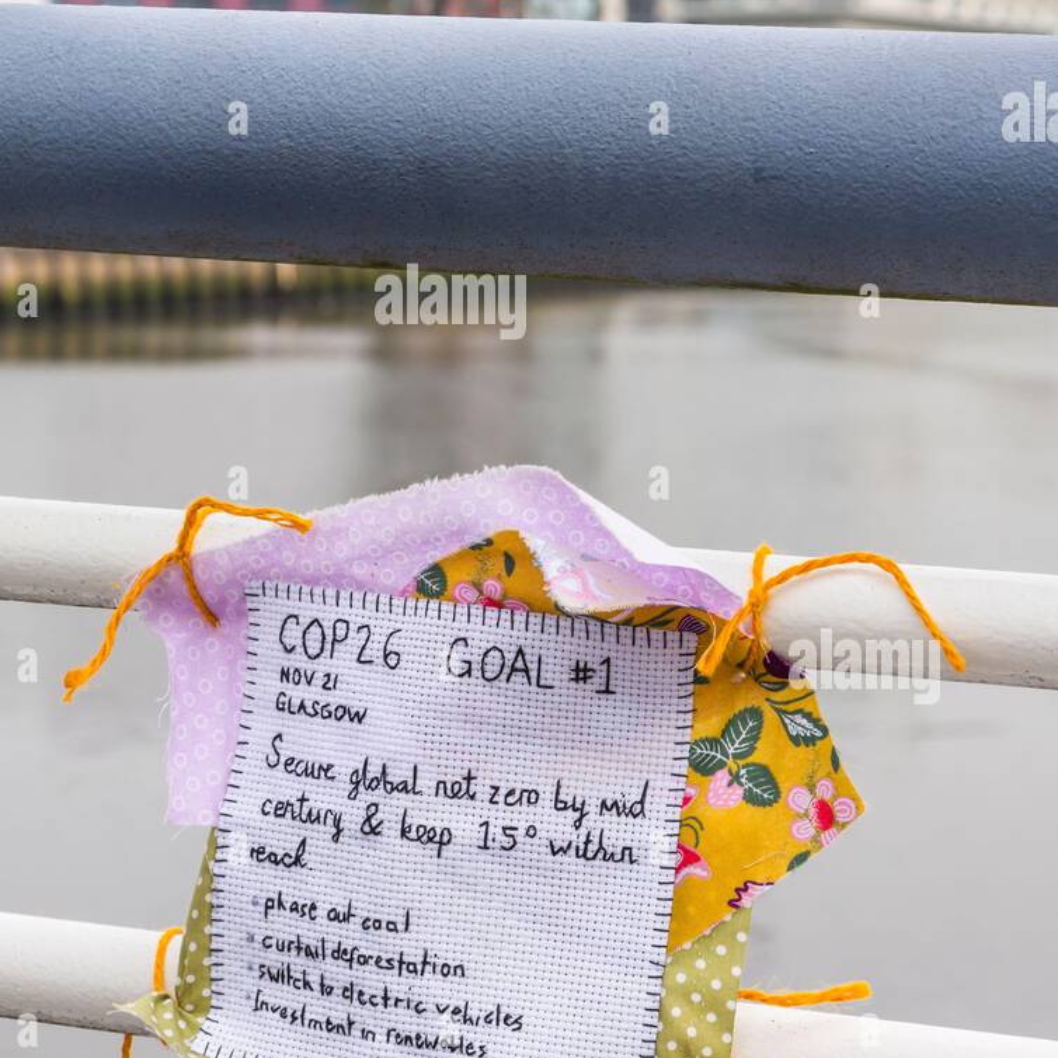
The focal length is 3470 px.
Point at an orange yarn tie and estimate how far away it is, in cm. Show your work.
Location: (803, 571)
Edge pixels: (721, 626), (918, 594)
Apparent size = sqrt((918 - 721)^2 + (626 - 594)^2) = 200 px
True size ≈ 6.1 cm
Depth = focal length * true size / apparent size = 3470 * 6.1 / 200 = 105.8 cm
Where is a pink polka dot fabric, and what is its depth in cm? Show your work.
Location: (382, 566)
Edge pixels: (171, 664), (609, 512)
Apparent size = sqrt((609 - 171)^2 + (664 - 512)^2) = 464 px
True size ≈ 15.1 cm
Depth = focal length * true size / apparent size = 3470 * 15.1 / 464 = 112.9 cm
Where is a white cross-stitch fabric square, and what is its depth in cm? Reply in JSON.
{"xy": [452, 852], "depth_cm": 110.4}
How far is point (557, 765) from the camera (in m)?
1.095
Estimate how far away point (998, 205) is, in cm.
97.6
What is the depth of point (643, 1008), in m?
1.086
